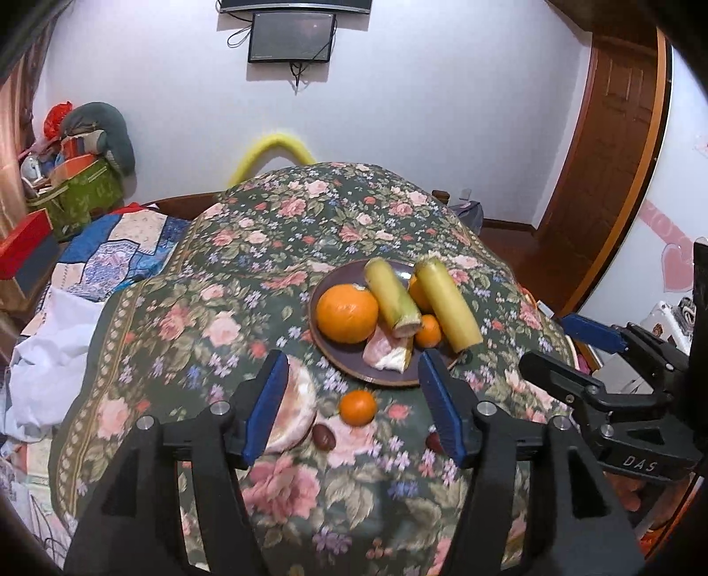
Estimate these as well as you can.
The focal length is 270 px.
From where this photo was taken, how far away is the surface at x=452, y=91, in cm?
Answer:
120.3cm
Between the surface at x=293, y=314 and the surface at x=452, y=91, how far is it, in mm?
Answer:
1583mm
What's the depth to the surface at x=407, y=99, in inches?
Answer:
47.8in
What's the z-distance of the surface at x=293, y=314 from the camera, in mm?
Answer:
308mm
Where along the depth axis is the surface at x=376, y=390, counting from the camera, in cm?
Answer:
25.6cm
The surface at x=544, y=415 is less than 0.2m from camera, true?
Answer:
nope
